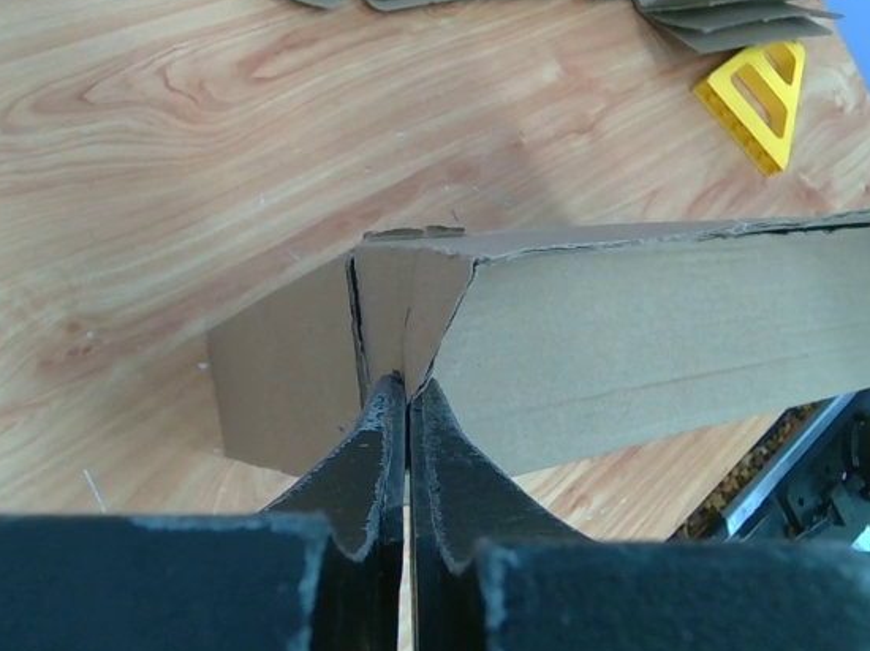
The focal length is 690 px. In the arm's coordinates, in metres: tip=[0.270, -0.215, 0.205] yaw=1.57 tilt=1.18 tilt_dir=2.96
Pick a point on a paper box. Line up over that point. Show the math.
Paper box: at (684, 337)
Spot straight below the gripper: (304, 421)
Gap right in the image: about 0.096 m
Gap up in the image: about 0.025 m
Image right, in the arm's axes = (cos(yaw), sin(yaw)) = (cos(1.57), sin(1.57)) = (0.001, 1.000)
Image up, in the arm's axes = (-sin(yaw), cos(yaw)) = (-1.000, 0.001)
Move = gap right * image right + gap up * image up = 0.096 * (0.001, 1.000) + 0.025 * (-1.000, 0.001) = (-0.025, 0.096) m
Goal = tip + move = (0.270, -0.215) + (-0.025, 0.096) = (0.245, -0.119) m
Length of the move = sqrt((-0.025)^2 + 0.096^2) = 0.099 m
Lined up before moving (within 0.02 m)? 0.099 >= 0.02, so no
